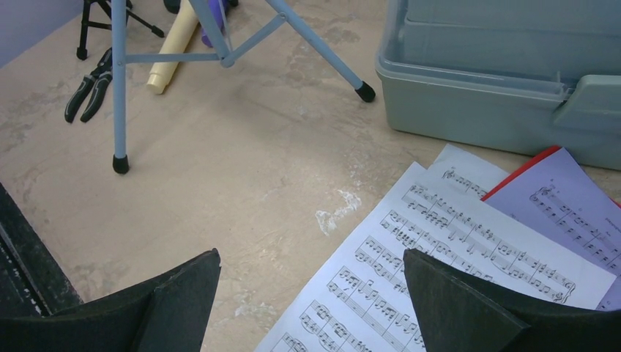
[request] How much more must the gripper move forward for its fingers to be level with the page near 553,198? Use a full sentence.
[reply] In the gripper's forward direction, the gap from the tips to the page near 553,198 measures 0.14 m.
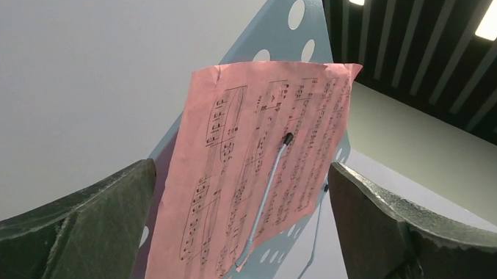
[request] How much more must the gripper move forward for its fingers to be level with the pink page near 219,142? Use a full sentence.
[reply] In the gripper's forward direction, the gap from the tips to the pink page near 219,142 measures 0.03 m.
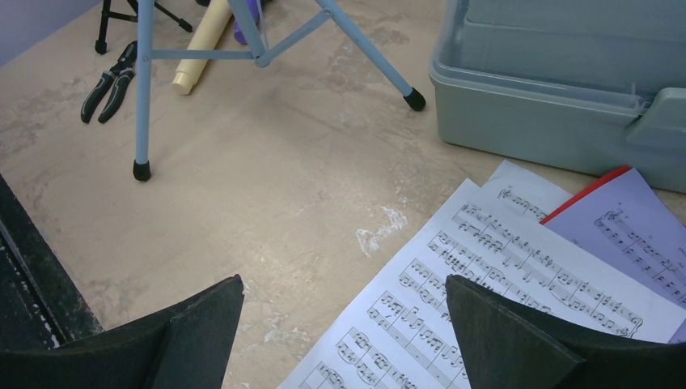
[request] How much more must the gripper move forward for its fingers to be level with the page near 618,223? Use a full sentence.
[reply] In the gripper's forward direction, the gap from the tips to the page near 618,223 measures 0.14 m.
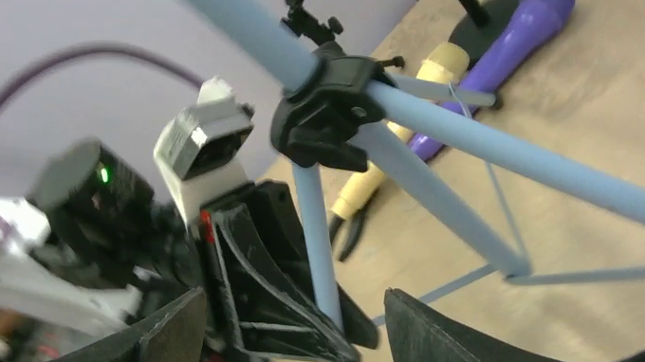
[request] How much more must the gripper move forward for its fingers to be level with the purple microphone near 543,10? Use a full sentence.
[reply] In the gripper's forward direction, the gap from the tips to the purple microphone near 543,10 measures 0.34 m.
